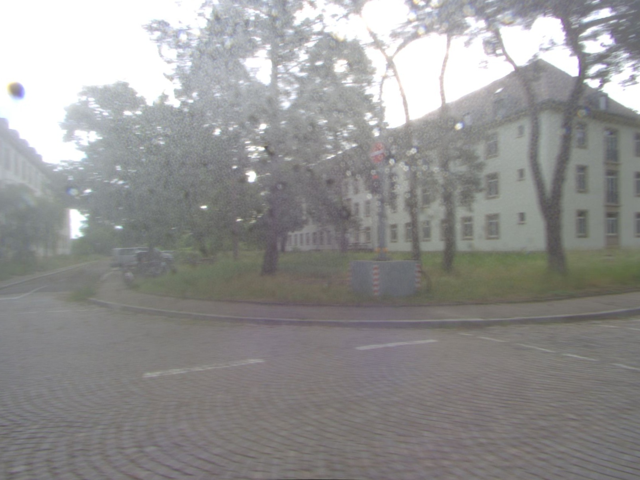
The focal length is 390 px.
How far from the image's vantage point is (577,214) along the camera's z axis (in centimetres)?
3212

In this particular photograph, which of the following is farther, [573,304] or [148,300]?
[148,300]

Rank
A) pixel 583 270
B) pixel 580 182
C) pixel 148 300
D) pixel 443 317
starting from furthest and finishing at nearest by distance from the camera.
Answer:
pixel 580 182 → pixel 583 270 → pixel 148 300 → pixel 443 317

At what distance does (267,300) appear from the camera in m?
10.6

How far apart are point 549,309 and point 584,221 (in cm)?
2893

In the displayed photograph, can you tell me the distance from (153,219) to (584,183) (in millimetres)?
34343

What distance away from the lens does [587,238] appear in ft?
107

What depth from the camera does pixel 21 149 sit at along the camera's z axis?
40212 mm

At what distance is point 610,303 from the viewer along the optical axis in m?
9.96

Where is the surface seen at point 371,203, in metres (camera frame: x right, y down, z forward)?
(6.94, -4.68, 53.40)

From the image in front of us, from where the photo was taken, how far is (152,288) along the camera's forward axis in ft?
45.4

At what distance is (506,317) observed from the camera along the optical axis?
8416mm

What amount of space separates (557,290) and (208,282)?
1105 cm

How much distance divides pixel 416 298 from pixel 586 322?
3.66 metres

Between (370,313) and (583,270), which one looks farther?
(583,270)

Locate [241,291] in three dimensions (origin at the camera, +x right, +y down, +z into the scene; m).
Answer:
(-2.35, 1.49, 11.69)

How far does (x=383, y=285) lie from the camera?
10163mm

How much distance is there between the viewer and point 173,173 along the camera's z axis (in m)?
11.9

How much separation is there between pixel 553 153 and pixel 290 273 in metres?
25.0

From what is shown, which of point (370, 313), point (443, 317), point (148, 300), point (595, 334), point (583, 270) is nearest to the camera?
point (595, 334)

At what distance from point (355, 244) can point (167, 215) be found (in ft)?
113

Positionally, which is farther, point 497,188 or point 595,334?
point 497,188

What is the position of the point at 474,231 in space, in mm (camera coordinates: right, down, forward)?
(14547, -775, 37329)
